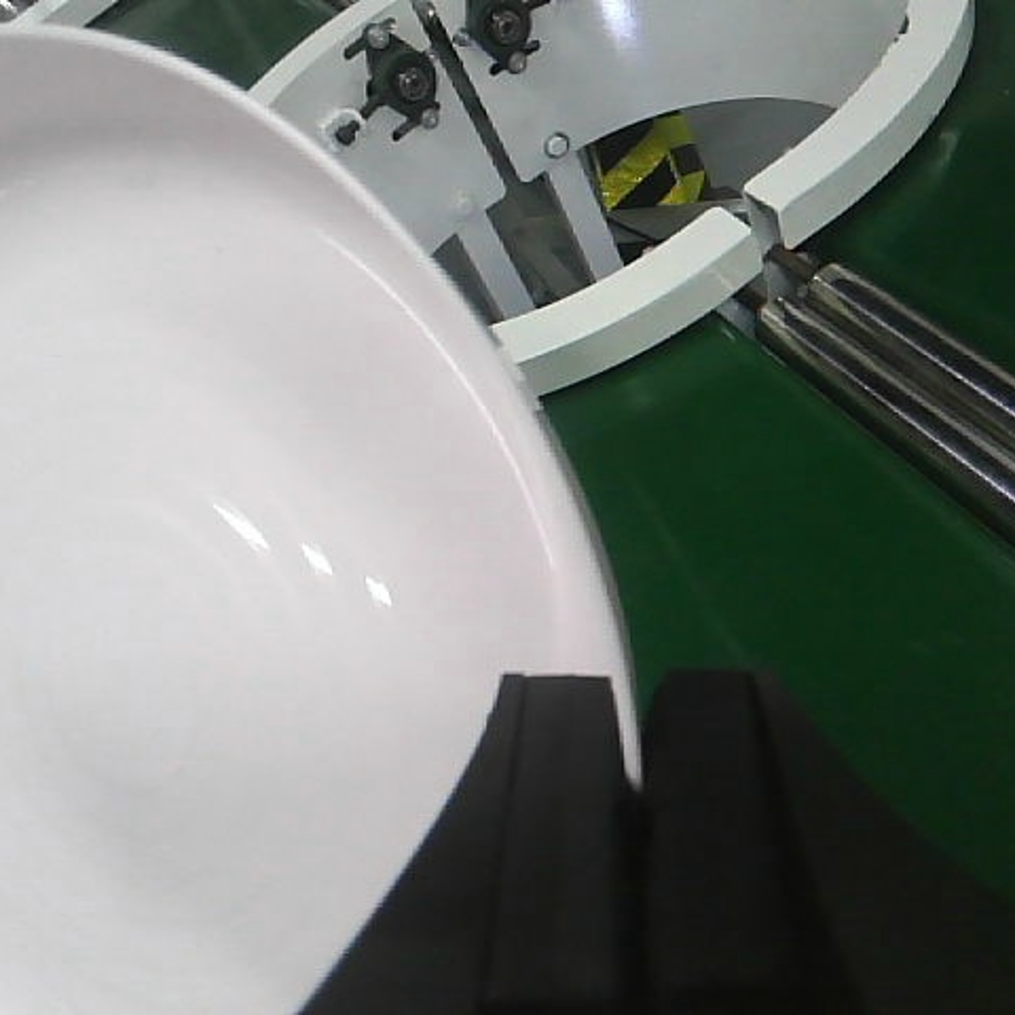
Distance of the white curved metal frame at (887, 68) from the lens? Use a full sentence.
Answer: The z-distance from the camera to the white curved metal frame at (887, 68) is 66 centimeters.
